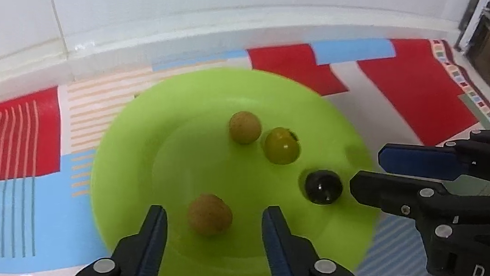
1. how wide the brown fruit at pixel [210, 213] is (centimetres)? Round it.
3
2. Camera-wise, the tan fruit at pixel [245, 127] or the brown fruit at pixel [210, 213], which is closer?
brown fruit
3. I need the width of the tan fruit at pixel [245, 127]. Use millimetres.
26
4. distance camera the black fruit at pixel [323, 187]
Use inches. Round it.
7
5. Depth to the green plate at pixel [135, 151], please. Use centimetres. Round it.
21
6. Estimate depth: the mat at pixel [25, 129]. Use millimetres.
230
